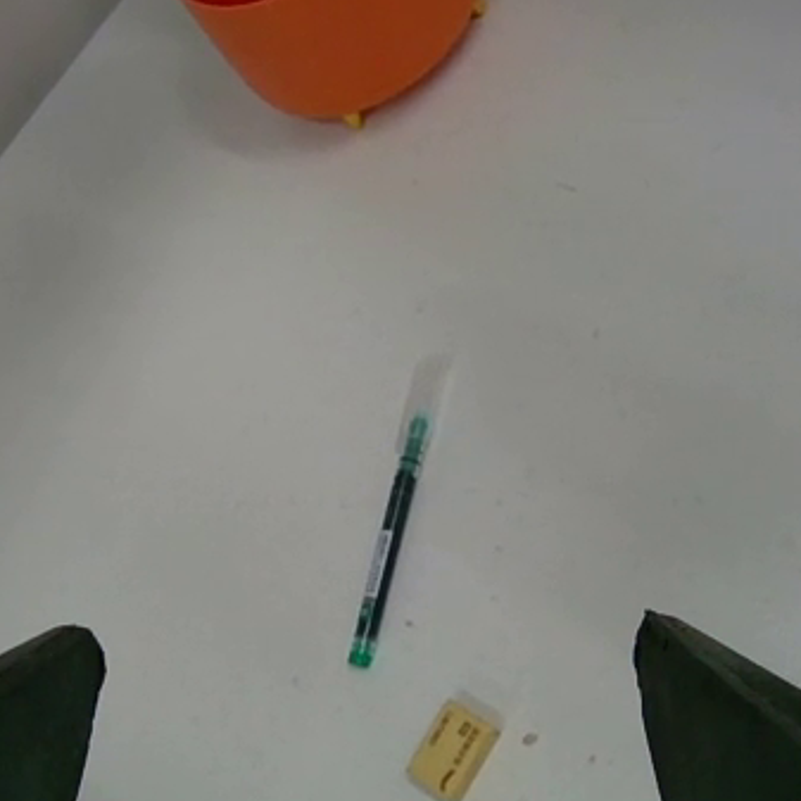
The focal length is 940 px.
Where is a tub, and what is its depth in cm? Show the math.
Pixel: (324, 27)
Opposite edges: (207, 35), (464, 35)
Span in the image = 464 − 207 = 257 px
True span ≈ 12.8 cm
Distance from the camera = focal length × true span ÷ span in the image = 940 × 12.8 ÷ 257 = 46.8 cm
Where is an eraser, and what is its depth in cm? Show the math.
Pixel: (452, 749)
Opposite edges: (428, 793), (479, 707)
Span in the image = √((479 − 428)² + (793 − 707)²) = 100 px
True span ≈ 3.7 cm
Distance from the camera = focal length × true span ÷ span in the image = 940 × 3.7 ÷ 100 = 34.8 cm
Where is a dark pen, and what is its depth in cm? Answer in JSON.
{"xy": [388, 538], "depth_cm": 40.2}
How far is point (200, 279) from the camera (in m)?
0.512
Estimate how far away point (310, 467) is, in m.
0.440
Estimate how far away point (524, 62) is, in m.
0.472
